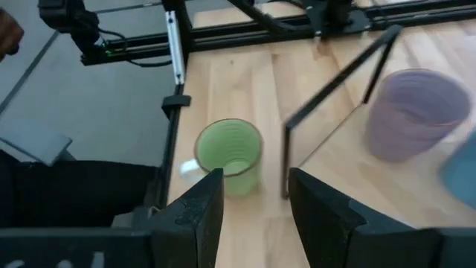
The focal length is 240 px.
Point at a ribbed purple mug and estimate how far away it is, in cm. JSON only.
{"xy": [422, 104], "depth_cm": 31.5}
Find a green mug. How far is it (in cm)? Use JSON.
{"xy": [228, 144], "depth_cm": 34.8}
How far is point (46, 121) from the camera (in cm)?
173.5
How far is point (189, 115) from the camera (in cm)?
48.4
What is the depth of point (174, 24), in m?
0.520
